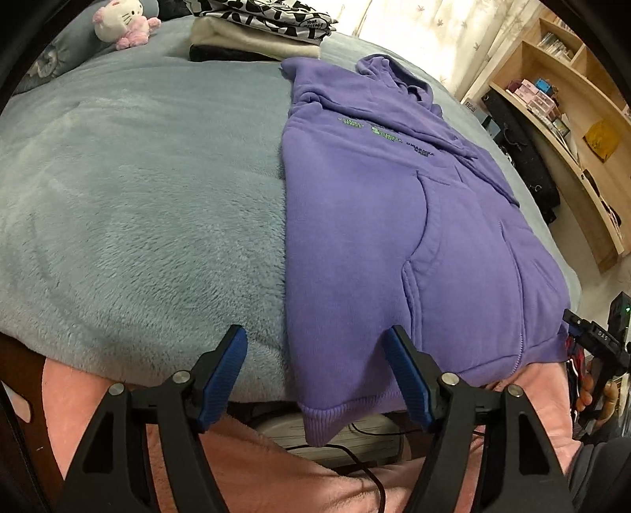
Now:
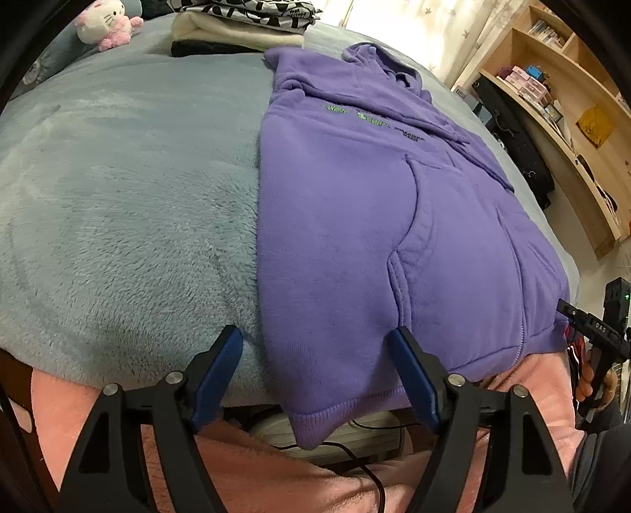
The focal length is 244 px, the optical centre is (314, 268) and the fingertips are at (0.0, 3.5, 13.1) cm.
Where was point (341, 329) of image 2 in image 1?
[360, 329]
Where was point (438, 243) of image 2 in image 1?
[446, 255]
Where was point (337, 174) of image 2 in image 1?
[355, 188]
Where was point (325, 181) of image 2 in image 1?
[345, 194]
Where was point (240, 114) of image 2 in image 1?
[261, 124]
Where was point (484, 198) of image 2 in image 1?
[489, 213]
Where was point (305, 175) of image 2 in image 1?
[327, 188]
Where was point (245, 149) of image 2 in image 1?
[267, 160]
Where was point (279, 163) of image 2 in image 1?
[302, 175]
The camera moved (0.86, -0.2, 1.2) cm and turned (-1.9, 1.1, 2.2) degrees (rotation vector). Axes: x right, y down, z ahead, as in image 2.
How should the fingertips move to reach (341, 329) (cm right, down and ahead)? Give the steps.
Match in image 1: (360, 329)
Lens distortion: too large to triangulate
Estimated depth ≈ 10.4 cm
Right of the camera = (x − centre x) × depth ÷ focal length = (341 − 314) × 10.4 ÷ 244 = 1.2 cm
Down from the camera = (y − centre y) × depth ÷ focal length = (329 − 268) × 10.4 ÷ 244 = 2.6 cm
Offset = (right, down, depth) − fingertips = (1.2, 2.6, 10.4) − (0.0, 3.5, 13.1) = (1.2, -0.9, -2.7) cm
Would closing now pinch that exact spot? maybe
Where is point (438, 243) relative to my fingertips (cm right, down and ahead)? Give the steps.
Match in image 1: (446, 255)
Lens distortion: too large to triangulate
Estimated depth ≈ 13.7 cm
Right of the camera ≈ 7.7 cm
Down from the camera ≈ -1.5 cm
Offset = (right, down, depth) − fingertips = (7.7, -1.5, 13.7) − (0.0, 3.5, 13.1) = (7.7, -5.0, 0.6) cm
Would closing now pinch that exact spot? no
